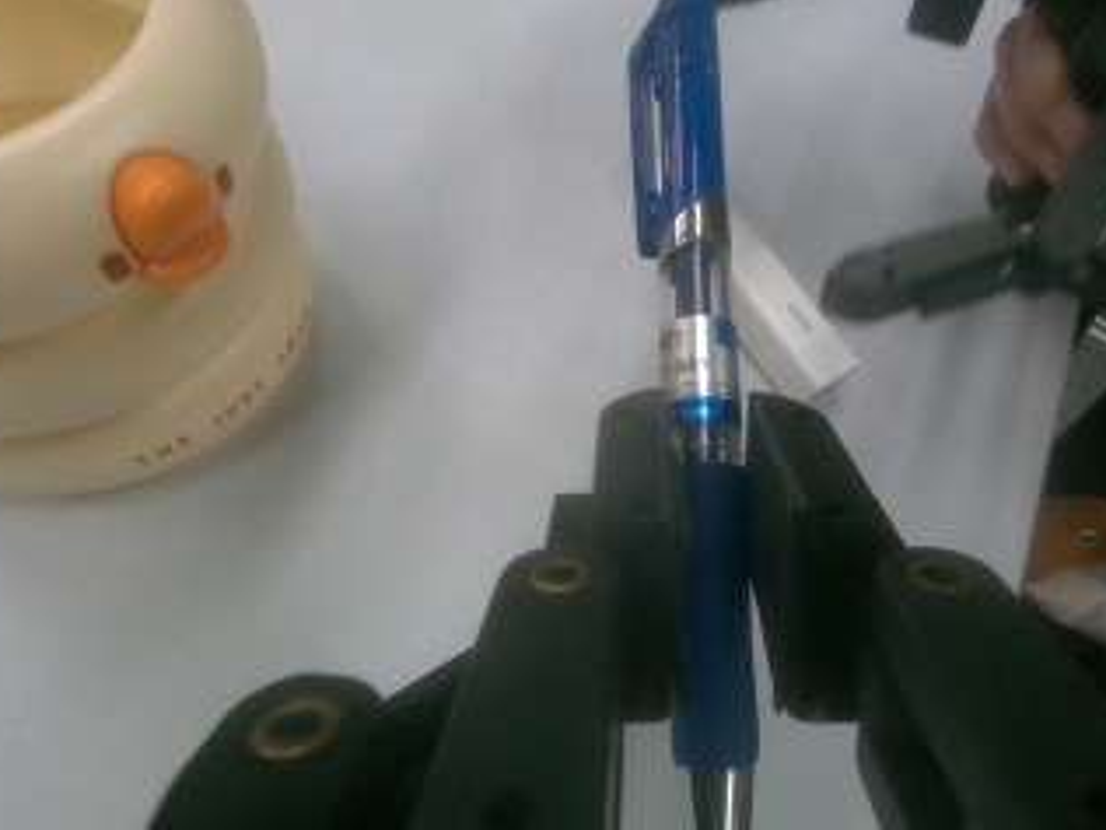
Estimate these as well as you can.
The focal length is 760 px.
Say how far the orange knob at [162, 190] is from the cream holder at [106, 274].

1.6 cm

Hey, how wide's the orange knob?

1.6 cm

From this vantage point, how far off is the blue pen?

10.9 cm

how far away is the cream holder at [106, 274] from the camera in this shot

11.7 cm

